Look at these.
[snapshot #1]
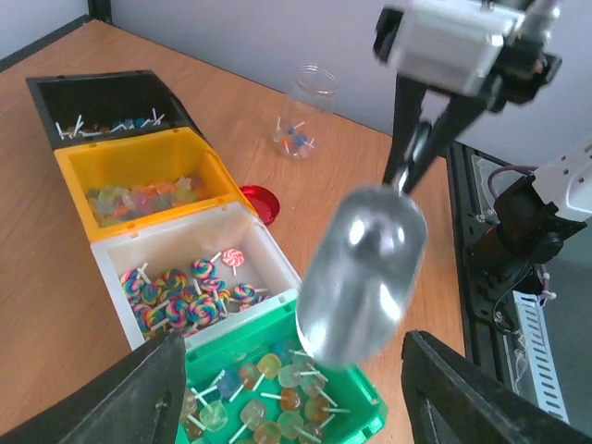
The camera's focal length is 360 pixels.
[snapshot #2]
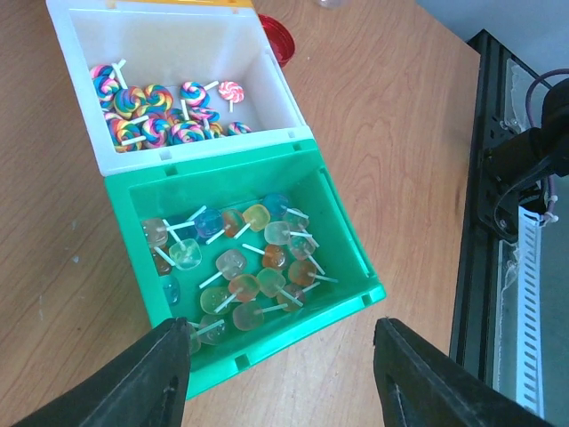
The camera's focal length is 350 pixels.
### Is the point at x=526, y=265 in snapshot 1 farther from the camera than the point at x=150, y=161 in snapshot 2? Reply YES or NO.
YES

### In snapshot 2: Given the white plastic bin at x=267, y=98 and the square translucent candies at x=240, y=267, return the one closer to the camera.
The square translucent candies

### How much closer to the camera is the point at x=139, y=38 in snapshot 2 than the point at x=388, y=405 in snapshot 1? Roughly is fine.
5 in

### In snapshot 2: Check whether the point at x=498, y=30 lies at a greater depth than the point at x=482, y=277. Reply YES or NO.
YES

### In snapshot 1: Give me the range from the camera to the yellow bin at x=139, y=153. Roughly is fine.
16 in

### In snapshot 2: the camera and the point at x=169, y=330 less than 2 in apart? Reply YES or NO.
NO

